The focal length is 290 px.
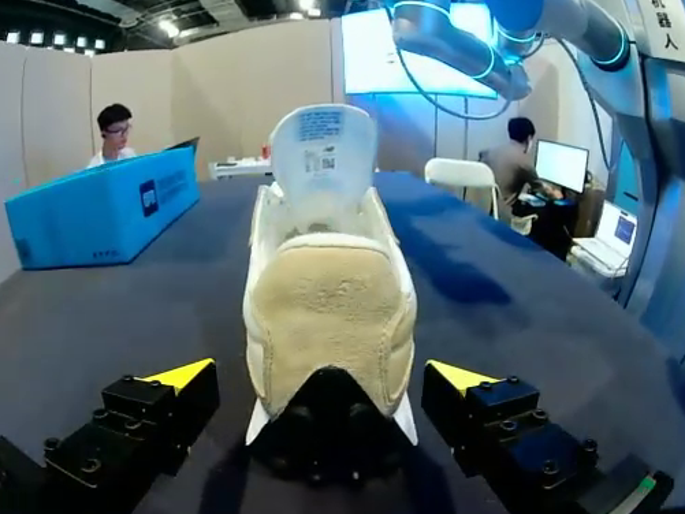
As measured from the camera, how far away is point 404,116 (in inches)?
77.25

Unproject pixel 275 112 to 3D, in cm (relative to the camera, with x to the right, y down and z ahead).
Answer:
(-52.9, -117.6, 210.0)

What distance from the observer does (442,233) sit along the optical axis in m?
0.446

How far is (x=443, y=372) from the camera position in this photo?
9.2cm

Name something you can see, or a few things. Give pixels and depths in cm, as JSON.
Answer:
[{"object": "shoe", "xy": [328, 305], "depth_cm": 8.5}, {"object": "tongue", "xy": [321, 160], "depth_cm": 17.2}]

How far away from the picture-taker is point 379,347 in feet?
0.293

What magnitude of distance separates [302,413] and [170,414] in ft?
0.136

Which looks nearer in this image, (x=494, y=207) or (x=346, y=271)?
(x=346, y=271)

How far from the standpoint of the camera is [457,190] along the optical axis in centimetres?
184.3

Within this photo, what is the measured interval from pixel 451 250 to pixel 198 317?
0.326m

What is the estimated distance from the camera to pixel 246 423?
148 mm

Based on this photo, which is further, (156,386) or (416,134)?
(416,134)

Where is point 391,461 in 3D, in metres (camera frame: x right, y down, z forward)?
(0.029, 0.111, 0.128)

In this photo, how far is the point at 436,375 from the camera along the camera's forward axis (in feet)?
0.310

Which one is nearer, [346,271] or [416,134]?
[346,271]

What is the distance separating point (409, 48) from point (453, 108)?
159.0cm

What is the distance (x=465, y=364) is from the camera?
0.194 metres

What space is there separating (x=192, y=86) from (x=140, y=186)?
2411 mm
